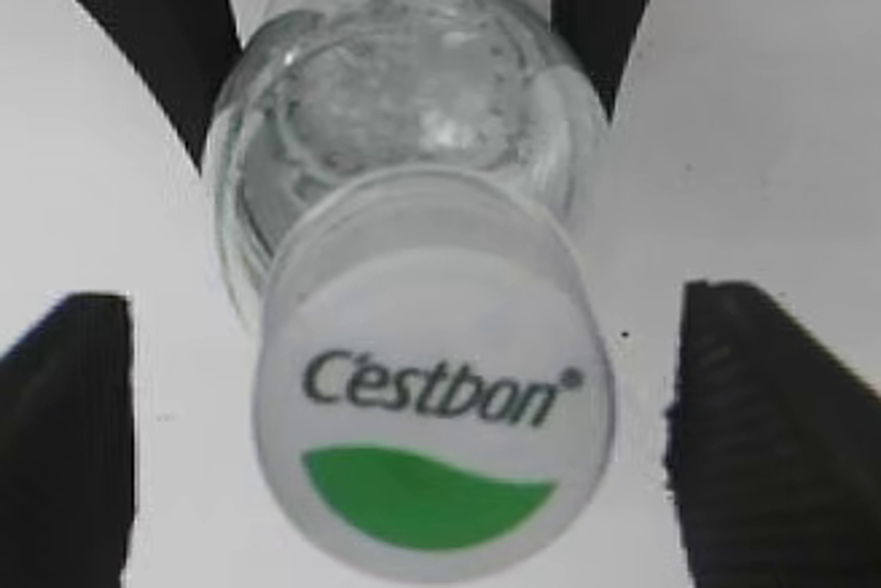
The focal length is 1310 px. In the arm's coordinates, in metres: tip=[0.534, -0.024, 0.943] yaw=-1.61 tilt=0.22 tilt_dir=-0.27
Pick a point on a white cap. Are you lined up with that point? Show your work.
White cap: pixel (428, 417)
Where the gripper would land: (413, 388)
Gap right in the image ≈ 0.001 m
Gap up in the image ≈ 0.001 m
Image right, in the arm's axes = (cos(yaw), sin(yaw)) = (cos(-1.61), sin(-1.61)) = (-0.039, -0.999)
Image up, in the arm's axes = (-sin(yaw), cos(yaw)) = (0.999, -0.039)
Move = gap right · image right + gap up · image up = 0.001 · (-0.039, -0.999) + 0.001 · (0.999, -0.039) = (0.001, -0.001) m
New position = tip + move = (0.534, -0.024) + (0.001, -0.001) = (0.535, -0.025) m
Length of the move = √(0.001² + (-0.001)²) = 0.001 m
Lined up (within 0.02 m)? 0.001 < 0.02, so yes
